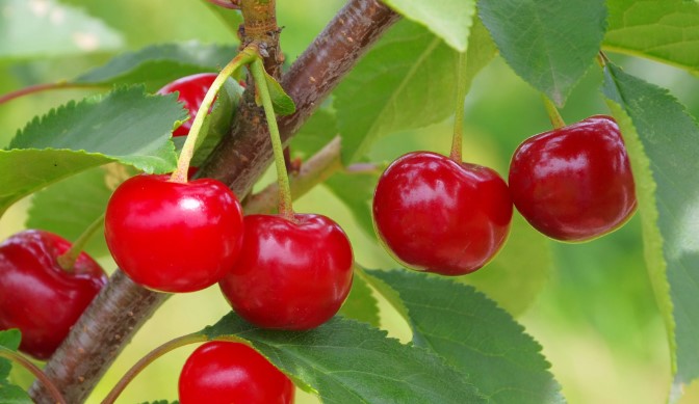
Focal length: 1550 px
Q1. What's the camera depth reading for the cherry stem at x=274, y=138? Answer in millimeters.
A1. 228mm.

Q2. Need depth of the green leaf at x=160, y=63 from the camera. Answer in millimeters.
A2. 314mm.

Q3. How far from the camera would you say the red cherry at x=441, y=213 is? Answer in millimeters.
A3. 235mm.

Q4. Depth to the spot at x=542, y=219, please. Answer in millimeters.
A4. 237mm.

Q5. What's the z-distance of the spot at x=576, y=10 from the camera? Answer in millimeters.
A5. 219mm.

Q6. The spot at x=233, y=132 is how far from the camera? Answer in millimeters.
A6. 241mm.

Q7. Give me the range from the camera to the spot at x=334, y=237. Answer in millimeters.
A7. 230mm.

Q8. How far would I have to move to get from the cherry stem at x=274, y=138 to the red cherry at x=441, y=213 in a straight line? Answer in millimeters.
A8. 28mm.

